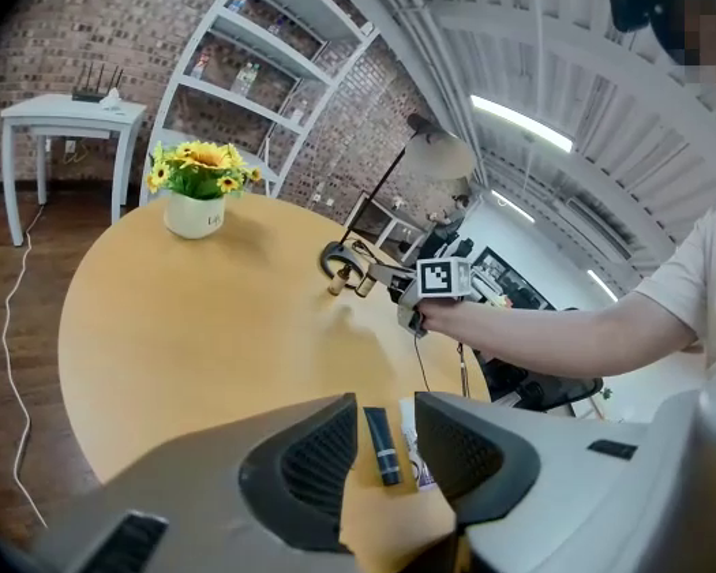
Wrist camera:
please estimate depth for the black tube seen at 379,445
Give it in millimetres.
The black tube seen at 379,445 lies at roughly 235 millimeters from the camera.

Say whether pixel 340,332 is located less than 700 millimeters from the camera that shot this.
yes

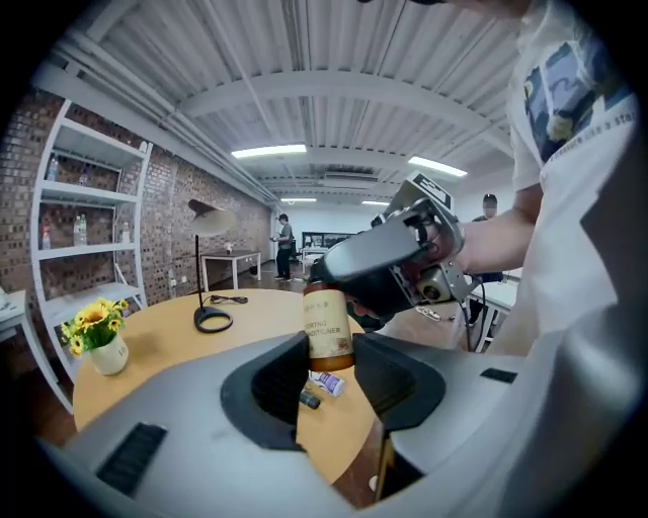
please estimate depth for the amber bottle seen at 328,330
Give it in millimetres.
The amber bottle seen at 328,330 lies at roughly 93 millimeters from the camera.

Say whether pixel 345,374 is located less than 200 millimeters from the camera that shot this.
no

